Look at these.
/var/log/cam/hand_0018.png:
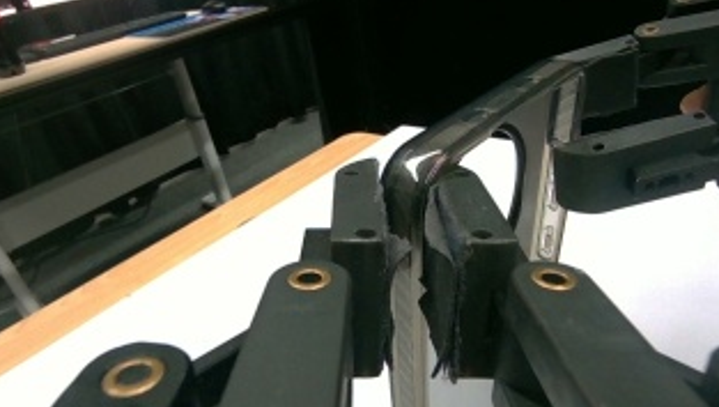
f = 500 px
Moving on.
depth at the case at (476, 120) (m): 0.12
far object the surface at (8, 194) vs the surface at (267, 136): surface at (267, 136)
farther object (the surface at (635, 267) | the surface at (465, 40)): surface at (465, 40)
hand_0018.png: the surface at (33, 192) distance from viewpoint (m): 1.56
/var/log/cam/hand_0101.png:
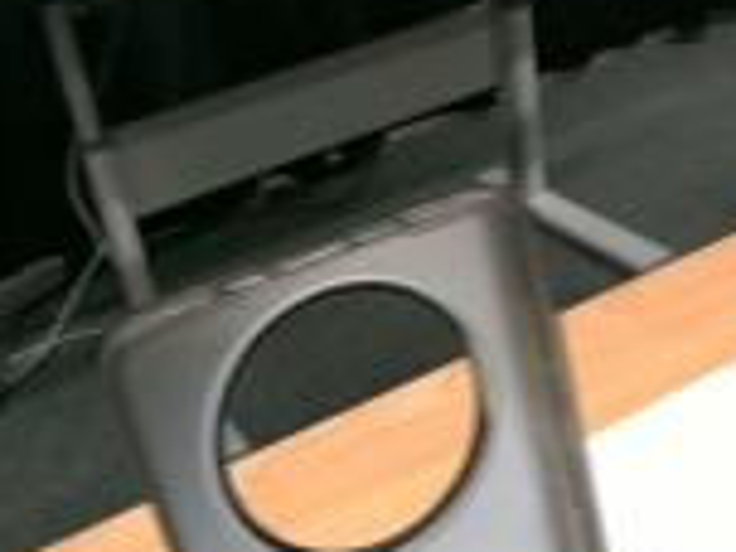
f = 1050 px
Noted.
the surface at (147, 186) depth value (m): 1.69
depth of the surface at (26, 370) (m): 1.80
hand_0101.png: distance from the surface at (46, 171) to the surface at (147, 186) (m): 0.38
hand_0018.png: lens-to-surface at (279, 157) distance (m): 2.33
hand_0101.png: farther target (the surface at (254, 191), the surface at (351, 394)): surface at (254, 191)
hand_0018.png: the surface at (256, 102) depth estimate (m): 2.51
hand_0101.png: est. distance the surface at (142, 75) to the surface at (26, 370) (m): 0.56
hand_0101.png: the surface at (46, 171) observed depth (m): 1.98
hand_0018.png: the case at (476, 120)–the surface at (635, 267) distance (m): 0.30
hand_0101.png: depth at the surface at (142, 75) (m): 1.91
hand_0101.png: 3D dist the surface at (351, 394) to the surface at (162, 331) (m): 1.42
